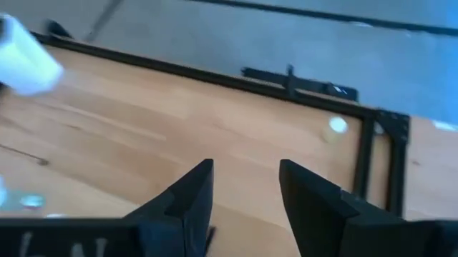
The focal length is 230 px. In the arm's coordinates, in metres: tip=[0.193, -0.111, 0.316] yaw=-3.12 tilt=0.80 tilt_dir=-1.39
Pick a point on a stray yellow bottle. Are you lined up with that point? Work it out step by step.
Stray yellow bottle: pixel (333, 126)
Spot straight below the gripper: (263, 214)
Offset right in the image ≈ 0.142 m
Offset up in the image ≈ 0.159 m
Image right, in the arm's axes = (cos(yaw), sin(yaw)) = (cos(-3.12), sin(-3.12)) = (-1.000, -0.022)
Image up, in the arm's axes = (-sin(yaw), cos(yaw)) = (0.022, -1.000)
Move = offset right · image right + offset up · image up = 0.142 · (-1.000, -0.022) + 0.159 · (0.022, -1.000) = (-0.139, -0.162) m
New position = tip + move = (0.193, -0.111) + (-0.139, -0.162) = (0.054, -0.273) m
Distance to move = √((-0.139)² + (-0.162)²) = 0.213 m
Lined up (within 0.02 m)? 0.213 ≥ 0.02, so no
